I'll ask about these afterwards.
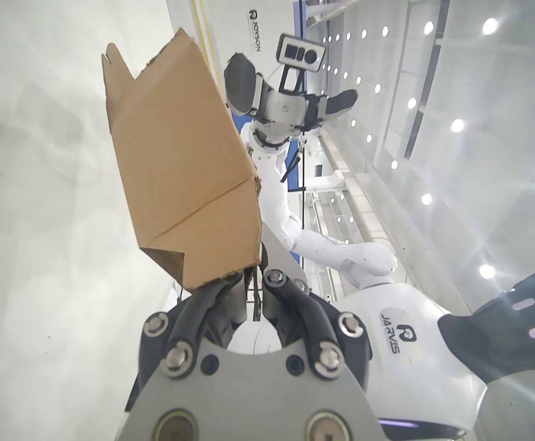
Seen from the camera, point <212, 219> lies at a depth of 10.0 cm.
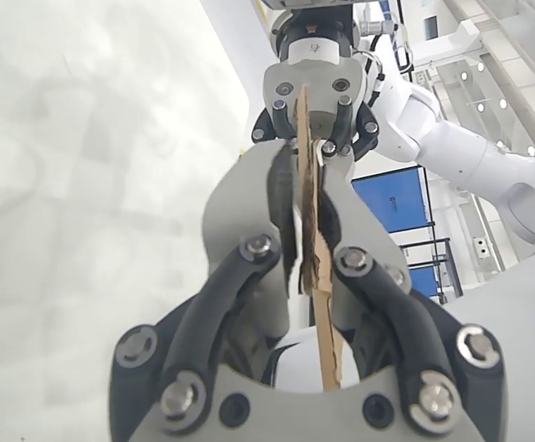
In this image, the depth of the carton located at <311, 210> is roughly 12.1 cm.
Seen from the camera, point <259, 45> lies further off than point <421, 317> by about 249.3 cm.
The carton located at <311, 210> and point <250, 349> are 5.1 cm apart.
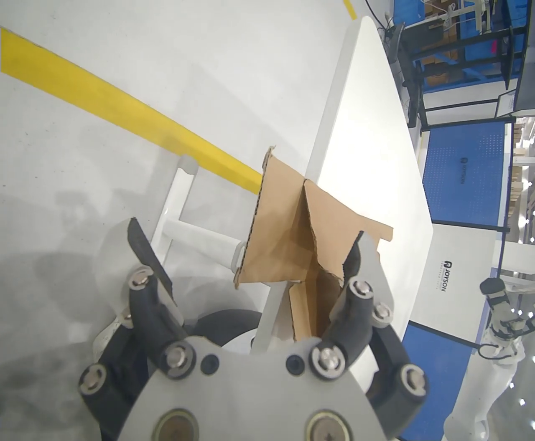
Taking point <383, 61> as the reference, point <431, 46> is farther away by 143.7 cm.
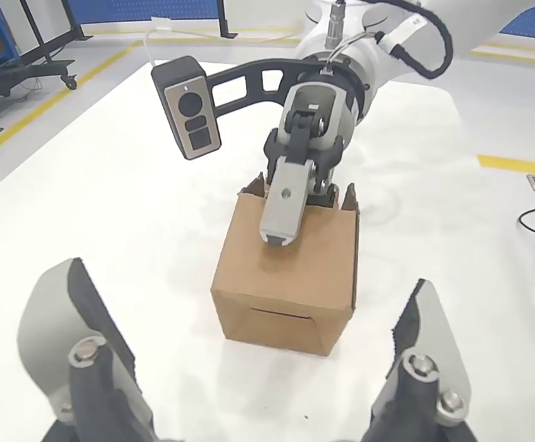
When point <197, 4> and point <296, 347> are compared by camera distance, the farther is point <197, 4>.
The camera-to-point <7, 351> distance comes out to 21.4 cm.
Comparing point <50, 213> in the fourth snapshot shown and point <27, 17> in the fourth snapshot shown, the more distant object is point <27, 17> in the fourth snapshot shown.
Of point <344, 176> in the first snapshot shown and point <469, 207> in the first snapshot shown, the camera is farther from point <344, 176> in the first snapshot shown.
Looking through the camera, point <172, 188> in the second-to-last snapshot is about 65.6 cm away.
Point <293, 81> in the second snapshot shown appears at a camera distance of 22.1 cm.
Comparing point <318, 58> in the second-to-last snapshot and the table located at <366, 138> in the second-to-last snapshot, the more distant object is point <318, 58> in the second-to-last snapshot.
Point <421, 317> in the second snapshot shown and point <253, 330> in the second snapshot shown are 4.2 cm apart.
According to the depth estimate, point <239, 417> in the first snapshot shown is 4.6 cm from the camera.
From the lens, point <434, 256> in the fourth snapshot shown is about 29.6 cm away.
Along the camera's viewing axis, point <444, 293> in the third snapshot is 239.0 cm out.
